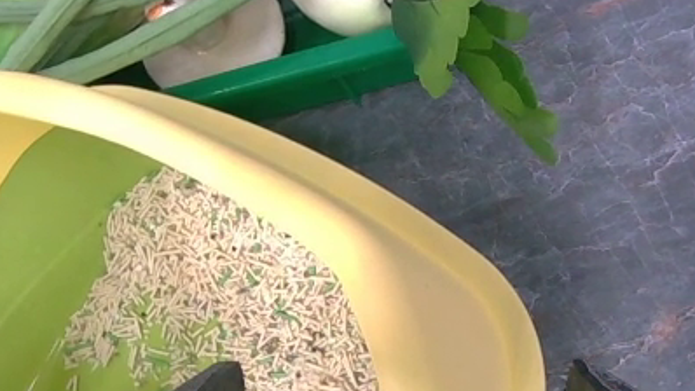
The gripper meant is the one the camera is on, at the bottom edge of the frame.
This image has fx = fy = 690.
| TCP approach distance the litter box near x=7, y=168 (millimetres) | 160 |
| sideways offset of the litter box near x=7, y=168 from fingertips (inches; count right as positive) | -7.0 |
